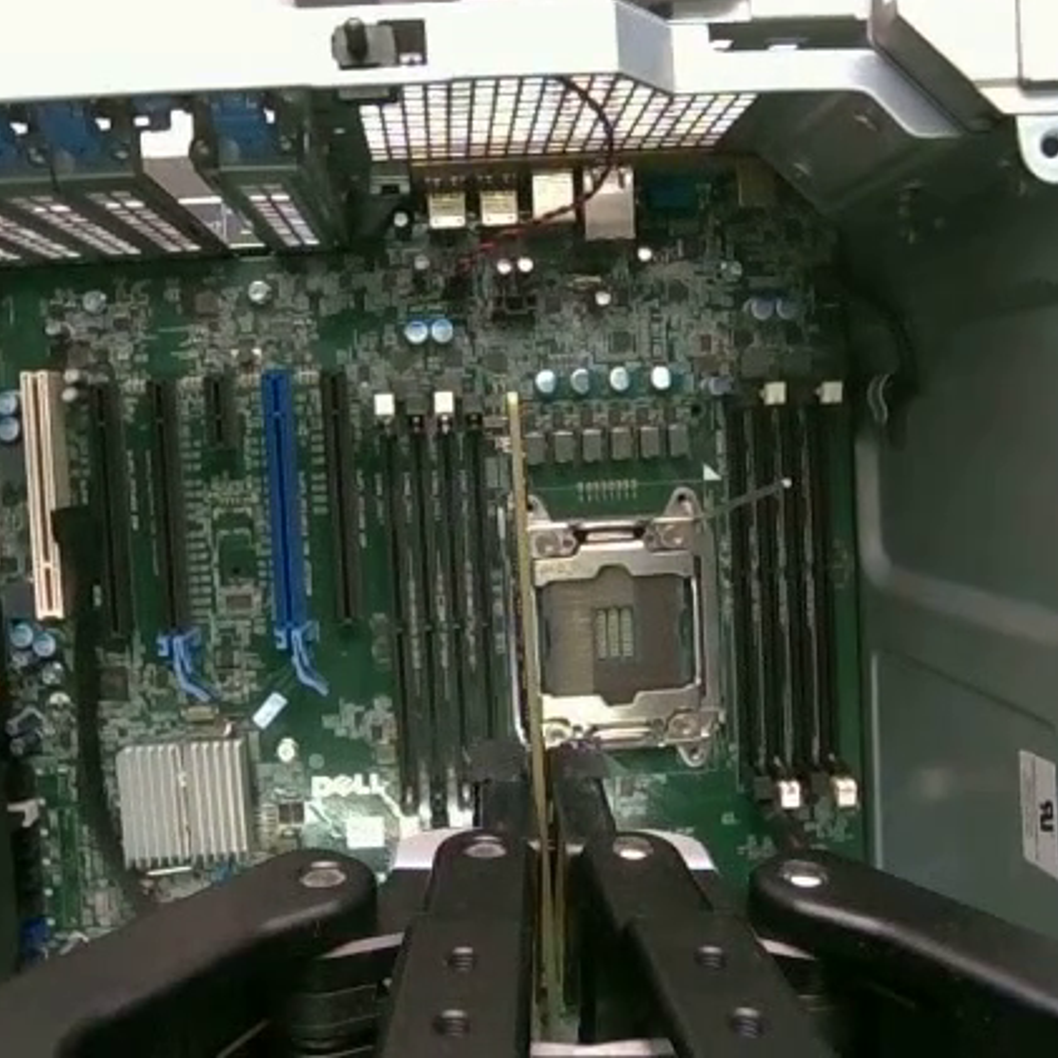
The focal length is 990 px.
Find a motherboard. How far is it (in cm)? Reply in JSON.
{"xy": [277, 436], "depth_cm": 34.9}
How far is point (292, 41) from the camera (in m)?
0.20
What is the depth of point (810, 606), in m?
0.36
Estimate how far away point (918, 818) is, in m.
0.33
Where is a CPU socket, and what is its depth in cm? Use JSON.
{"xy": [624, 586], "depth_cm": 35.8}
